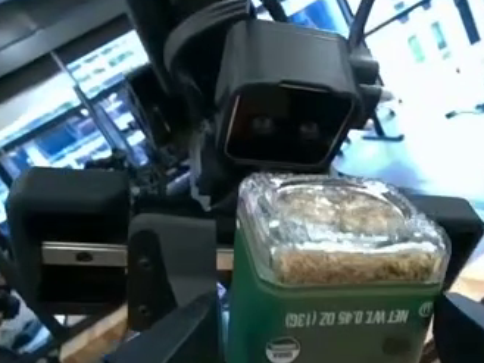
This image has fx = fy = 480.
Input: Find how much the green-lidded spice jar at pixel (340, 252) is above or below the end effector axis, per the wrist camera. Report lengths in centimeters.
Output: Looks like 2.1 cm up.
Input: depth from camera for the green-lidded spice jar
Report lengths in centimeters.
Output: Looks like 9.3 cm.
